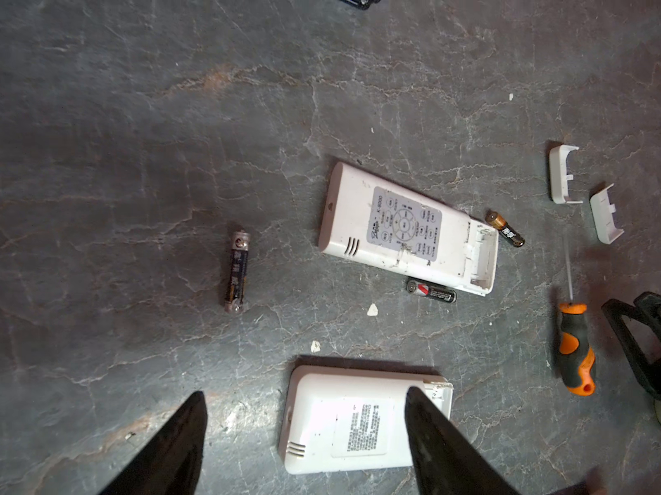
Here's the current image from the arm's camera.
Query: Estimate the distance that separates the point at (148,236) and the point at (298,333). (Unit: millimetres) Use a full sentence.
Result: The Euclidean distance from the point at (148,236) to the point at (298,333) measures 100 mm.
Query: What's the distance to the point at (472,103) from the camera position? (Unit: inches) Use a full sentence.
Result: The point at (472,103) lies at roughly 10.1 in from the camera.
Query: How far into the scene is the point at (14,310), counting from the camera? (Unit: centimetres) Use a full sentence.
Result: The distance from the camera to the point at (14,310) is 11.2 cm.
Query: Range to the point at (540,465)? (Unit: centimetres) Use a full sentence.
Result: The camera is separated from the point at (540,465) by 28.7 cm.
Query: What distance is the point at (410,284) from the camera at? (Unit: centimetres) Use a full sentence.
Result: The z-distance from the camera to the point at (410,284) is 21.2 cm.
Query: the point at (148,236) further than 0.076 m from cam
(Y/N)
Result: Y.
